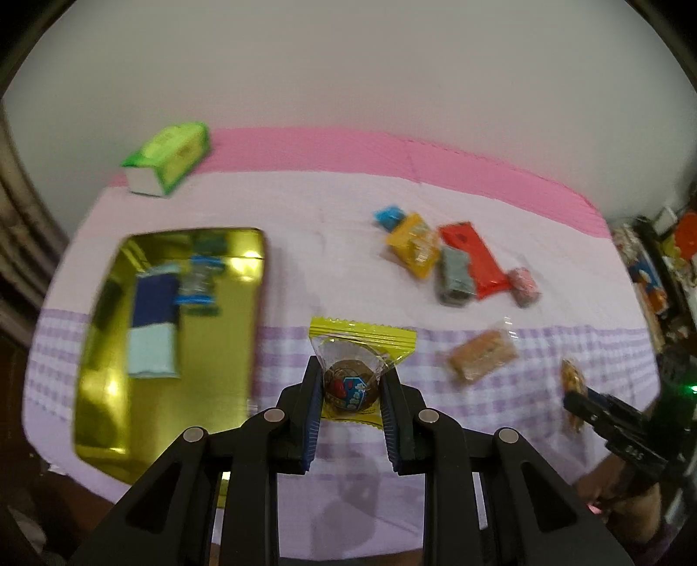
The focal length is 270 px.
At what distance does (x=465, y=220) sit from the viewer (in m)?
0.352

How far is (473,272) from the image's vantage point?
28.7cm

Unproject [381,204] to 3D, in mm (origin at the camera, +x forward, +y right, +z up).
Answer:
(339, 43, 119)

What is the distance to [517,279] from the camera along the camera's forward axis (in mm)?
287

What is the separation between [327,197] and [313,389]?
292 millimetres

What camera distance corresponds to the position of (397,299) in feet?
0.879

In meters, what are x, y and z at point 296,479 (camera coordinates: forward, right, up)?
(0.174, -0.042, -0.147)

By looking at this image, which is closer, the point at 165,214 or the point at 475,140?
the point at 165,214

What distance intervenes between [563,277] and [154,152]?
2.150 feet

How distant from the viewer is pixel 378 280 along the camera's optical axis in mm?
277

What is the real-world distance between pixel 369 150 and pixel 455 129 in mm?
193

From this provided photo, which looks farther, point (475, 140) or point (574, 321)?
point (475, 140)

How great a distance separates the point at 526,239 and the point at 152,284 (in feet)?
1.679

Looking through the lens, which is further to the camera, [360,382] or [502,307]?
[502,307]

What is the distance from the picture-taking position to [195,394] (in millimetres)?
195

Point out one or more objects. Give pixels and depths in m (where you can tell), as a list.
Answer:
- blue-and-white packet (152,322): 0.204 m
- green tissue pack (167,156): 0.279 m
- tan bar (481,357): 0.230 m
- gold tin (109,405)

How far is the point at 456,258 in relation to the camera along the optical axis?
0.277 metres

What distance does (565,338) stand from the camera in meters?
0.266
